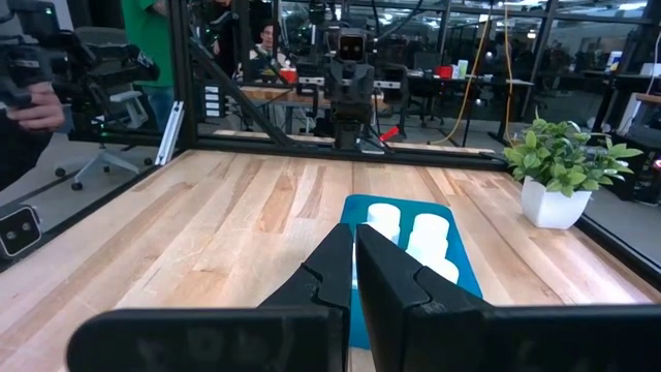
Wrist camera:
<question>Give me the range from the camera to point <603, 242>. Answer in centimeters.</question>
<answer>47.1 cm</answer>
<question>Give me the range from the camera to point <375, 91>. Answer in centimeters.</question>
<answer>57.3 cm</answer>
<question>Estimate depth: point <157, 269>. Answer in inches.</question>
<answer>14.5 in</answer>
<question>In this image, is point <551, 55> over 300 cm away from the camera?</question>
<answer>yes</answer>
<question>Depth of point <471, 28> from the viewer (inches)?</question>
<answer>156.5 in</answer>
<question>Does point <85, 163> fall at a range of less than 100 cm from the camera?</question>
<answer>no</answer>
